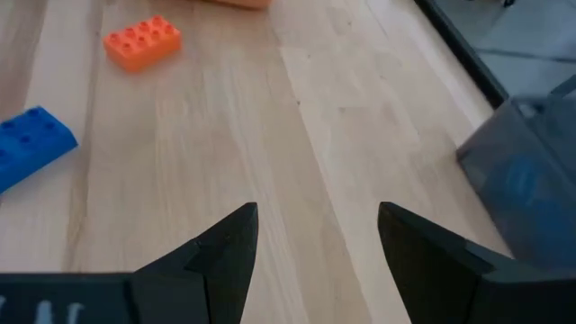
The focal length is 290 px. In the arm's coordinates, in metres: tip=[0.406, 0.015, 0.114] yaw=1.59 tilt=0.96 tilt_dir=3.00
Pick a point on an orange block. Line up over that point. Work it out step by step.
Orange block: pixel (137, 45)
Where the gripper would land: (267, 282)
Gap right in the image: about -0.134 m
Gap up in the image: about 0.194 m
Image right, in the arm's axes = (cos(yaw), sin(yaw)) = (cos(1.59), sin(1.59)) = (-0.019, 1.000)
Image up, in the arm's axes = (-sin(yaw), cos(yaw)) = (-1.000, -0.019)
Move = gap right * image right + gap up * image up = -0.134 * (-0.019, 1.000) + 0.194 * (-1.000, -0.019) = (-0.191, -0.138) m
Target = tip + move = (0.406, 0.015) + (-0.191, -0.138) = (0.215, -0.123) m
Length of the move = sqrt((-0.191)^2 + (-0.138)^2) = 0.236 m
Lined up before moving (within 0.02 m)? 0.236 >= 0.02, so no
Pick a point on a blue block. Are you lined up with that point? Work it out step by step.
Blue block: pixel (37, 139)
Where the gripper would land: (267, 282)
Gap right in the image: about -0.166 m
Gap up in the image: about 0.077 m
Image right, in the arm's axes = (cos(yaw), sin(yaw)) = (cos(1.59), sin(1.59)) = (-0.019, 1.000)
Image up, in the arm's axes = (-sin(yaw), cos(yaw)) = (-1.000, -0.019)
Move = gap right * image right + gap up * image up = -0.166 * (-0.019, 1.000) + 0.077 * (-1.000, -0.019) = (-0.074, -0.167) m
Target = tip + move = (0.406, 0.015) + (-0.074, -0.167) = (0.332, -0.152) m
Length of the move = sqrt((-0.074)^2 + (-0.167)^2) = 0.183 m
Lined up (within 0.02 m)? 0.183 >= 0.02, so no
